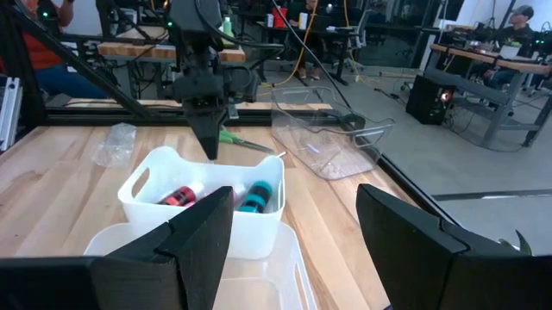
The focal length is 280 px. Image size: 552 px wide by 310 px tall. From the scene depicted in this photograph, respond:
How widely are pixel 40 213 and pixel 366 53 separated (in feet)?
16.650

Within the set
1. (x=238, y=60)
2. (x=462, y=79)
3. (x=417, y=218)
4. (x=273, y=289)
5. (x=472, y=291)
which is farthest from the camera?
(x=462, y=79)

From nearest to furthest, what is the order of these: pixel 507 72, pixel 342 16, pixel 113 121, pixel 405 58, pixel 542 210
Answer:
pixel 113 121 < pixel 542 210 < pixel 507 72 < pixel 342 16 < pixel 405 58

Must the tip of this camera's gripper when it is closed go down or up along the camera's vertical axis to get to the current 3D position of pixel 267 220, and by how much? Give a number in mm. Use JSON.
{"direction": "down", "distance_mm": 57}

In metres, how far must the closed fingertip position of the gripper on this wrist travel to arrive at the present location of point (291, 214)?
0.346

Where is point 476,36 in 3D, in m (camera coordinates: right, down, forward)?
(2.238, -1.309, 3.072)

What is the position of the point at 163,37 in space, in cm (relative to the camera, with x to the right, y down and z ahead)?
(-66.0, -70.2, 166.9)

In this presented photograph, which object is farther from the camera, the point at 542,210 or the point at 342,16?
the point at 342,16

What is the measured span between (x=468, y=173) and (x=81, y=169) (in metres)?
2.767

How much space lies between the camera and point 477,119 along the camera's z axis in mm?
3229

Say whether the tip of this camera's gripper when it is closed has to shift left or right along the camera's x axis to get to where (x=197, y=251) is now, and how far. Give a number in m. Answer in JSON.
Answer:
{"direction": "left", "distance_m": 0.029}

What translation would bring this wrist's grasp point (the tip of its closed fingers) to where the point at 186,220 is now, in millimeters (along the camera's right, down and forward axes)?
(-34, -1, -35)

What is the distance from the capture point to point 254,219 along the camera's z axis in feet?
1.041

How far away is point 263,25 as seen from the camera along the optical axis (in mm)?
4150

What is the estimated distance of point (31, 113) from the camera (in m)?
0.600

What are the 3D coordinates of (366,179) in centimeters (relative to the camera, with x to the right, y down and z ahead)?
(18.1, 4.8, 54.7)

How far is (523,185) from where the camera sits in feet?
7.480

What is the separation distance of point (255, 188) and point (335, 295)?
184 mm

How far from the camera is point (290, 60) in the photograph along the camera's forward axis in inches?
181.00

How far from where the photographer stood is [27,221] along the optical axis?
378 millimetres

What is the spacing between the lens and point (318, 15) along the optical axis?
4140mm

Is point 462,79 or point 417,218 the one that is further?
point 462,79

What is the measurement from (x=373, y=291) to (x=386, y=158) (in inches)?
12.73

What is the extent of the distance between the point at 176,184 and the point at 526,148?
12.416ft

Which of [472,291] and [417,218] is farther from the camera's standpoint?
[417,218]

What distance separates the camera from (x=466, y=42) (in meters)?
3.137

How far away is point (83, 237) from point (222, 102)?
0.256 m
